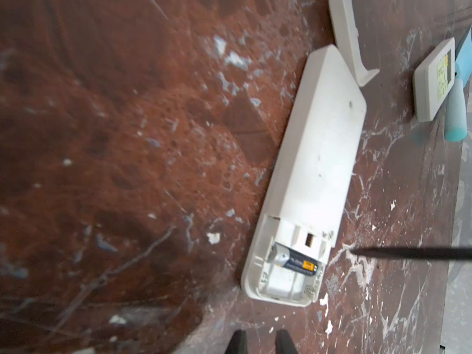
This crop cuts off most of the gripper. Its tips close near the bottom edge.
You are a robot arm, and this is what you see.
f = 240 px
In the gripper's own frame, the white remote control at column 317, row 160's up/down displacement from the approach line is 53 millimeters up.
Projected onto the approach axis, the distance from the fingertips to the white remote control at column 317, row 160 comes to 56 millimeters.
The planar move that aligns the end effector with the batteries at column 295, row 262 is 18 millimeters right and 11 millimeters up.
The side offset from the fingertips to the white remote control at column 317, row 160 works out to 29 millimeters right.
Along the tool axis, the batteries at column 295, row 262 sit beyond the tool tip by 34 millimeters.
